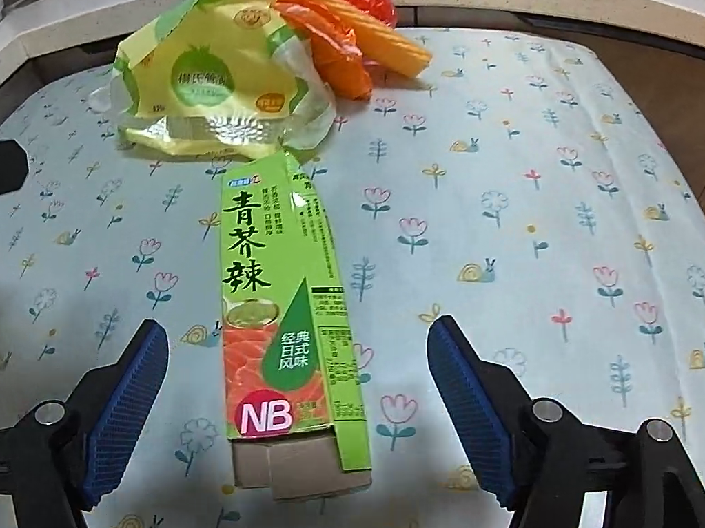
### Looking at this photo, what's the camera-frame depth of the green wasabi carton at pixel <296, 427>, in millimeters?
Estimated at 141 millimeters.

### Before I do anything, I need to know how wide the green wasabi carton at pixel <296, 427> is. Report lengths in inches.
I'd estimate 2.1 inches.

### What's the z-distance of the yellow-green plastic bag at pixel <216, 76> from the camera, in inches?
10.5 inches, roughly.

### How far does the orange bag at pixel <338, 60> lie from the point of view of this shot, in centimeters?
Maybe 25.8 centimeters.

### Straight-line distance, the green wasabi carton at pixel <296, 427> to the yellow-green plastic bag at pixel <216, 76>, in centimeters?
It's about 21.7 centimeters.

